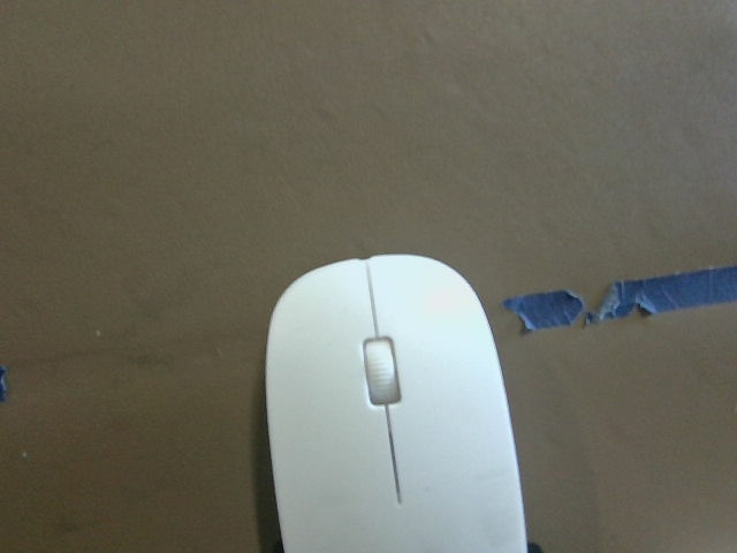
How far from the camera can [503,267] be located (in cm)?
15.1

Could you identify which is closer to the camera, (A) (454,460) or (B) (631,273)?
(A) (454,460)

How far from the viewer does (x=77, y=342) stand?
0.499ft

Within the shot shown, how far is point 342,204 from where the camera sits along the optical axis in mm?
151

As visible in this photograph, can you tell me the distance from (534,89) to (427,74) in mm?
30

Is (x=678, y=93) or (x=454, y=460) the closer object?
(x=454, y=460)

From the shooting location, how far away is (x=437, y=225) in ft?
0.495

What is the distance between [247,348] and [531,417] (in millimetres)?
83

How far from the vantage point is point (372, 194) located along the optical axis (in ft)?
0.495

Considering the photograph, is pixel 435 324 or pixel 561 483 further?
pixel 561 483

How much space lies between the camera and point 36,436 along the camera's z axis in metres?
0.153

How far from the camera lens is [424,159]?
0.151 metres

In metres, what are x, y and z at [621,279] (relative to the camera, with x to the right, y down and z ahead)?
(0.071, 0.000, 0.151)

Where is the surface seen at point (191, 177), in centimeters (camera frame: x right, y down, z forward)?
(-5.0, -2.9, 15.1)

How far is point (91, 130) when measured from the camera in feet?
0.495

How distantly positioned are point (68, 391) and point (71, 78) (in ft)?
0.290

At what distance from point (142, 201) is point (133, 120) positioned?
23mm

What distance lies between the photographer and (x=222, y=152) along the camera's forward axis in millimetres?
151

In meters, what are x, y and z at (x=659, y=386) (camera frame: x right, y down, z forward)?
(0.082, 0.030, 0.151)

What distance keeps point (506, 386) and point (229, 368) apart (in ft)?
0.258

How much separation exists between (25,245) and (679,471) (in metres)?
0.197
